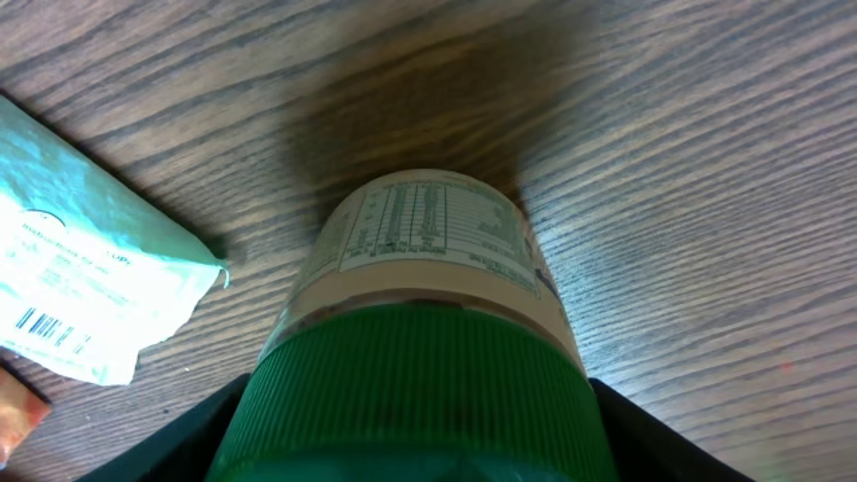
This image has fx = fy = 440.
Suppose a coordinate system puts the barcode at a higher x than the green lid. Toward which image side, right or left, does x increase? left
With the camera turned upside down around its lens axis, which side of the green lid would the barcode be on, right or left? right
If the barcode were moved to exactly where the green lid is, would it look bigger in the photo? yes
